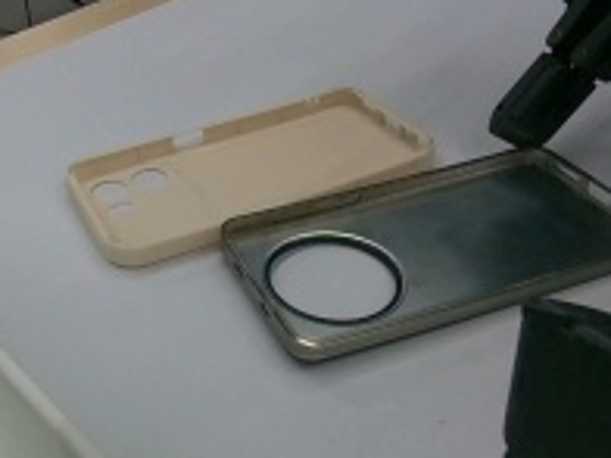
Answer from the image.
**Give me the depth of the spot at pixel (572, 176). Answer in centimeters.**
34.0 cm

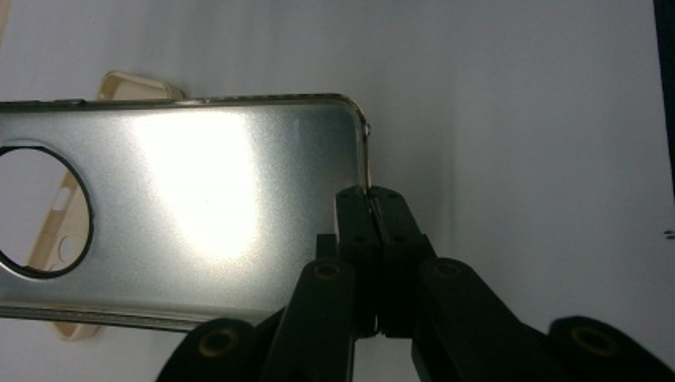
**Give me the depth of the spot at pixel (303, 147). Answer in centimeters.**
9.1 cm

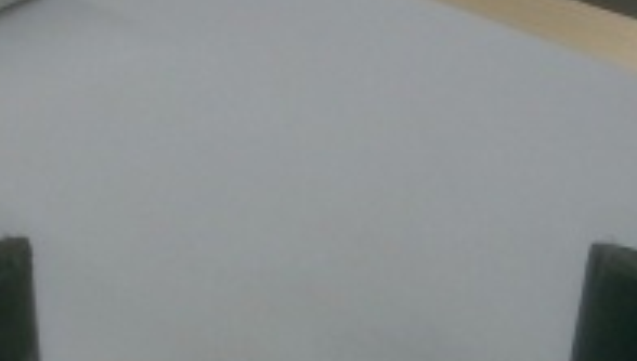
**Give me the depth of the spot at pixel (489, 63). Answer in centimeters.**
37.7 cm

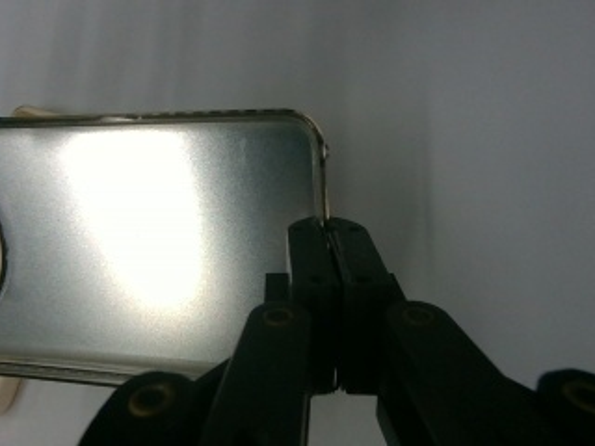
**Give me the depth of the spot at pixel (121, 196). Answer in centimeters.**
9.6 cm

